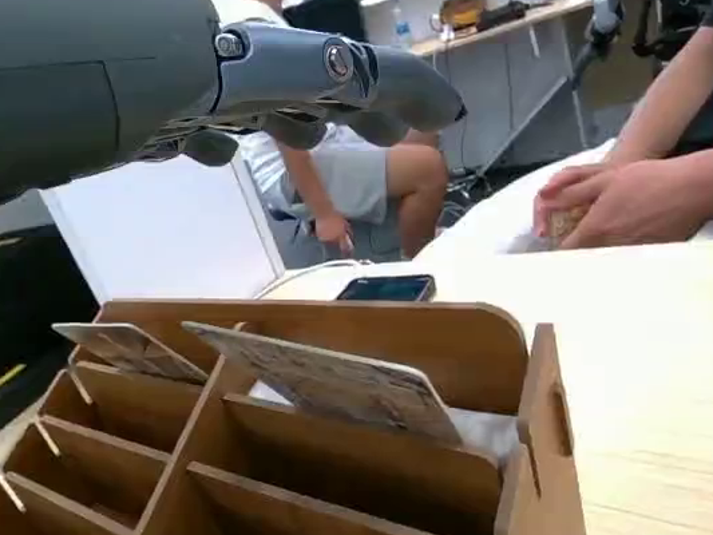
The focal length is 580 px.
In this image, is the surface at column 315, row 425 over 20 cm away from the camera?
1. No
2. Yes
1.
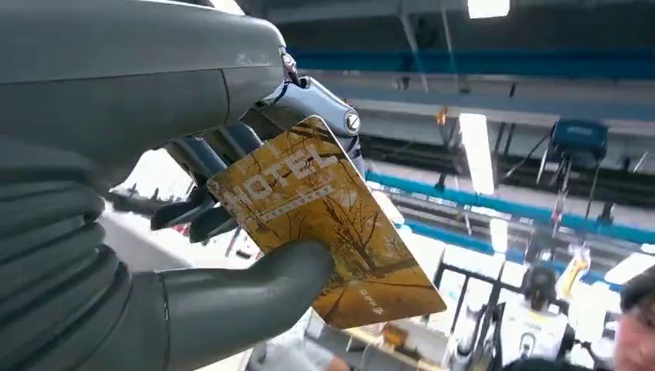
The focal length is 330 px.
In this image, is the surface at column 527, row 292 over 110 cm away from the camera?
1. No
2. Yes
2.
